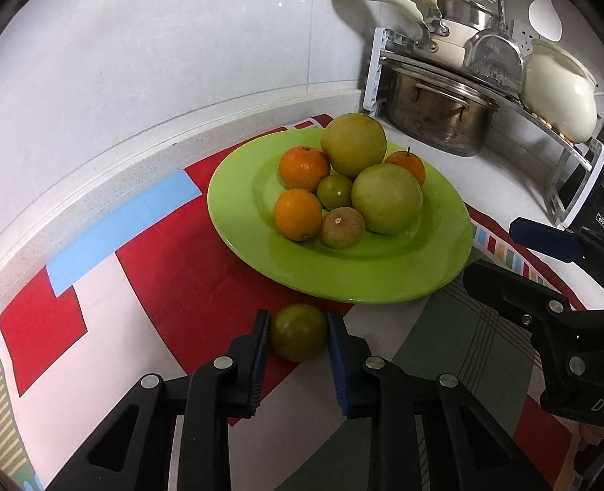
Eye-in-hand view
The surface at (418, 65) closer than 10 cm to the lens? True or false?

False

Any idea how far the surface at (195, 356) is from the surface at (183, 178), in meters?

~0.153 m

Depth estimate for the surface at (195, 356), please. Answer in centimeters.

~11.3 cm

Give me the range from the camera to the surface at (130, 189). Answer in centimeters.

~17.2 cm

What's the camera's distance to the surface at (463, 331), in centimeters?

~12.8 cm

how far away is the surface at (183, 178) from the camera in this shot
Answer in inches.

~7.7 in

